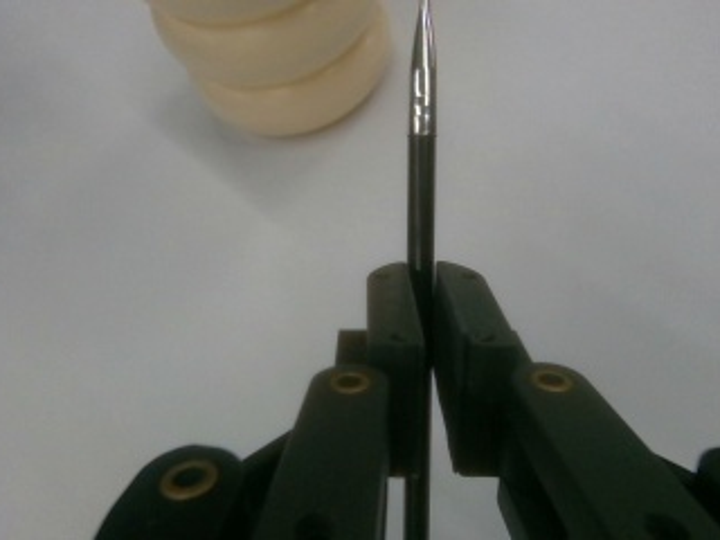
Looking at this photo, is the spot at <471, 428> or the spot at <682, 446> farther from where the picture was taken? The spot at <682, 446>
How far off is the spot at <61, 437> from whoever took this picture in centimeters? 20.2 cm
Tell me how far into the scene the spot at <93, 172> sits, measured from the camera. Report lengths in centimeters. 26.3 cm
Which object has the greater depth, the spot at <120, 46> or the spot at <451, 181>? The spot at <120, 46>
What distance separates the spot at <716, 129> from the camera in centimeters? 21.7 cm
